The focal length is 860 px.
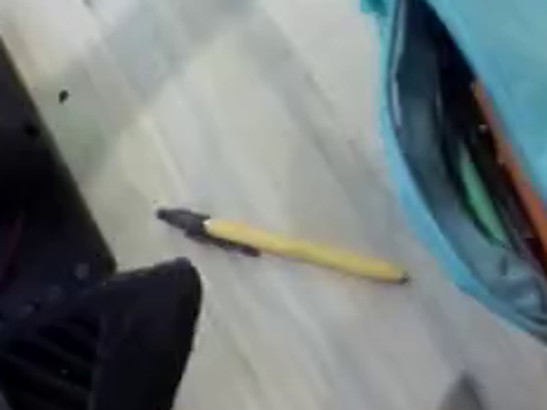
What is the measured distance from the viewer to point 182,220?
1.567 feet

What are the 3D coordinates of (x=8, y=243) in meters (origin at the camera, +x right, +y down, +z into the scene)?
(-0.150, 0.023, 0.519)

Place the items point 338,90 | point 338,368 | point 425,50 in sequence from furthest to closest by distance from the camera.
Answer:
1. point 338,90
2. point 338,368
3. point 425,50

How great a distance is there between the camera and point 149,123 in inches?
20.14

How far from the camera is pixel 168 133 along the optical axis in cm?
50.5

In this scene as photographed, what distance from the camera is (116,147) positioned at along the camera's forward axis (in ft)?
1.700

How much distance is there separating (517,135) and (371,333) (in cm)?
14.2

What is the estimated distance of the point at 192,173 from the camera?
0.492m

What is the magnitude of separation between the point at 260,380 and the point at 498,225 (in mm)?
152

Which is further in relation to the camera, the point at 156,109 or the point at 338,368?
the point at 156,109

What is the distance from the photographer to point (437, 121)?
38.2cm

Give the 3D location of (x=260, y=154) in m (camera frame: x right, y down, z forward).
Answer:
(-0.006, -0.028, 0.476)

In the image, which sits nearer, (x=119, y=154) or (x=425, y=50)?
(x=425, y=50)

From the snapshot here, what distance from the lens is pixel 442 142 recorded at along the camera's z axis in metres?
0.383

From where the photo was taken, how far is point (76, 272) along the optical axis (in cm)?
49.7

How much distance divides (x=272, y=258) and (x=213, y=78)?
0.113 metres

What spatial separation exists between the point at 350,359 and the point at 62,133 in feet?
0.755

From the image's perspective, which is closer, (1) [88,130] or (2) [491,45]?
(2) [491,45]

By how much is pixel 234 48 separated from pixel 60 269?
0.158 metres

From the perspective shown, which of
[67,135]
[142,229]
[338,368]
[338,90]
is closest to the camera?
[338,368]

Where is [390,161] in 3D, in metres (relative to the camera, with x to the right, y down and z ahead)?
(0.048, -0.018, 0.349)

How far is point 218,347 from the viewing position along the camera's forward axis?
46.1 cm

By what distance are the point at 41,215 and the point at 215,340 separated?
0.436ft
